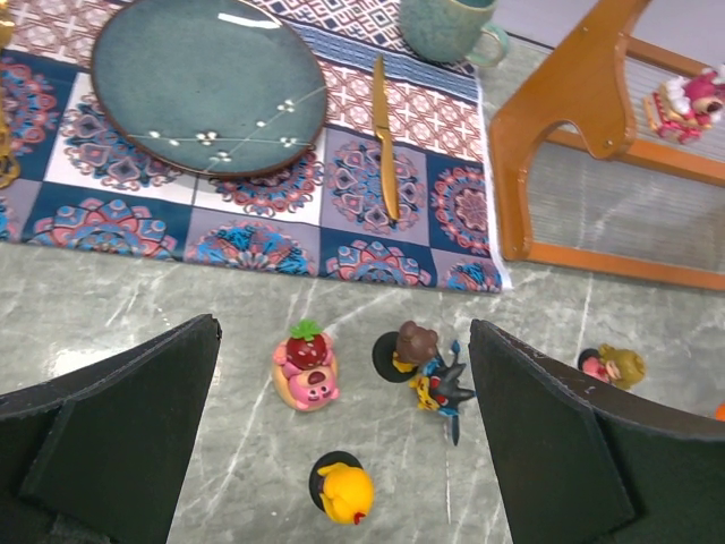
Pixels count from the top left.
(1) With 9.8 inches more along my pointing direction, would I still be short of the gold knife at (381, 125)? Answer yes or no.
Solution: Yes.
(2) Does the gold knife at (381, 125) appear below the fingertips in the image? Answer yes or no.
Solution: No.
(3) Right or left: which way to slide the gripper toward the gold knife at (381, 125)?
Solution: right
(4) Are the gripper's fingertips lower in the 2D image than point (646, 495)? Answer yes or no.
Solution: No.
